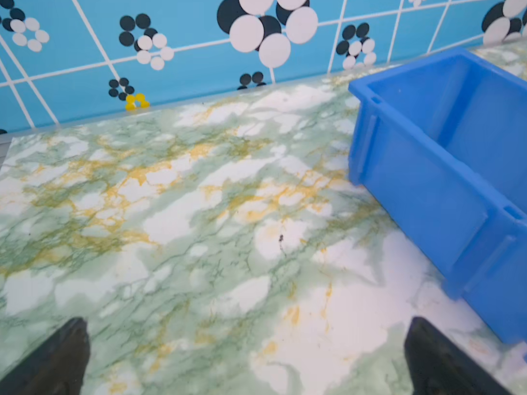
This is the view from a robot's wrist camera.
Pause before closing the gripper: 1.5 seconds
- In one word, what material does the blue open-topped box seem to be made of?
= Plastic
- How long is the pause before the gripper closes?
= 1.5 seconds
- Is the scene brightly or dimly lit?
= The scene is brightly and fairly evenly lit.
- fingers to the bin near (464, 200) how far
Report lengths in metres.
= 0.233
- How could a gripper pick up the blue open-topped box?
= Grip it by its rim
